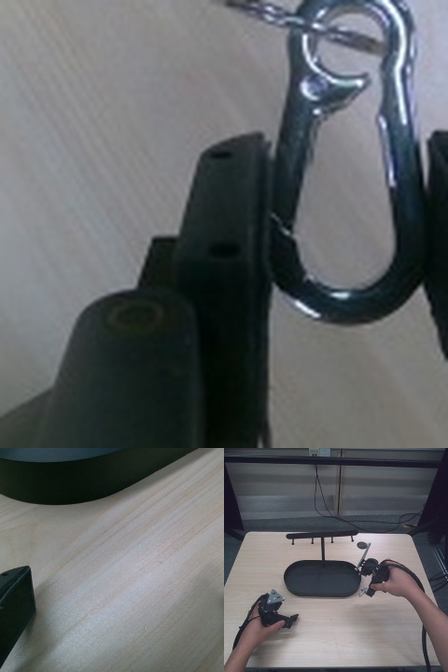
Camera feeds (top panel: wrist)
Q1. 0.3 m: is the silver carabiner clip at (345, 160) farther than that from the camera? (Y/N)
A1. N.

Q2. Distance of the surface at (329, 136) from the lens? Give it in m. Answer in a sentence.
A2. The estimated depth of the surface at (329, 136) from the camera is 0.187 m.

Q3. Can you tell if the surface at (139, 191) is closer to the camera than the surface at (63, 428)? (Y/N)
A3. N.

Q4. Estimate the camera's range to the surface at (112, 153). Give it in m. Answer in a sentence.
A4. Relative to the camera, the surface at (112, 153) sits at a depth of 0.193 m.

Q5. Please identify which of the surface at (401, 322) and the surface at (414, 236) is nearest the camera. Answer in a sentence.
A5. From the camera's viewpoint, the closer of the surface at (401, 322) and the surface at (414, 236) is the surface at (414, 236).

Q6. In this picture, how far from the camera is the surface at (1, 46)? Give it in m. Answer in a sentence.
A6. The z-distance from the camera to the surface at (1, 46) is 0.188 m.

